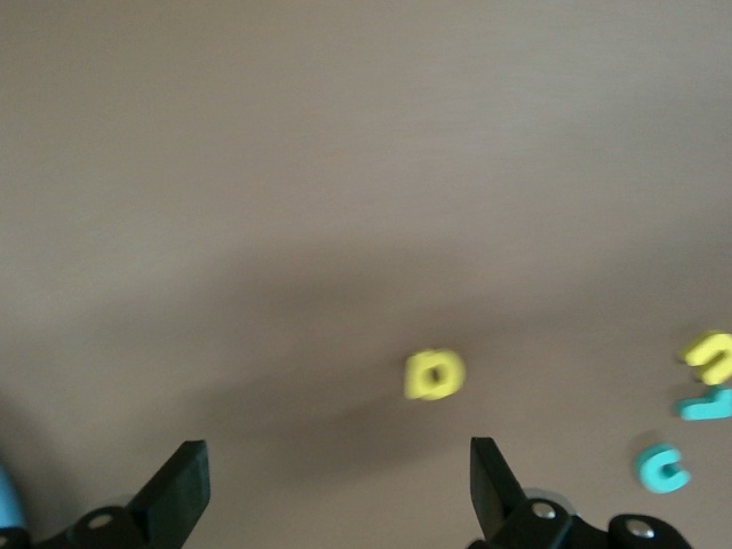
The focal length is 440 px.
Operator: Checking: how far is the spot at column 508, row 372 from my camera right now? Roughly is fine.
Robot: I'd estimate 238 mm.
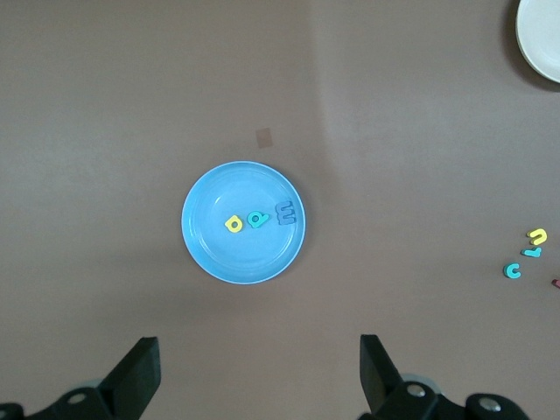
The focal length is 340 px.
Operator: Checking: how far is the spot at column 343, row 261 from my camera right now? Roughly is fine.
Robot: I'd estimate 566 mm.
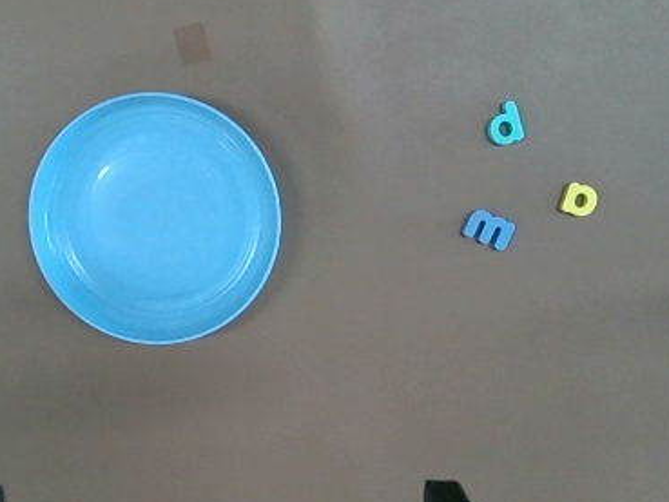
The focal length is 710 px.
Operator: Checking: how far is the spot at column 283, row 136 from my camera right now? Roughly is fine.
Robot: I'd estimate 556 mm.
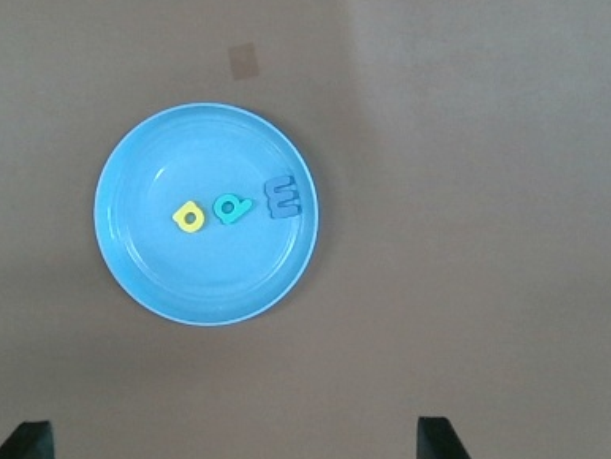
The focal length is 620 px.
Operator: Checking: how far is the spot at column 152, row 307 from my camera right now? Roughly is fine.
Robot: I'd estimate 552 mm.
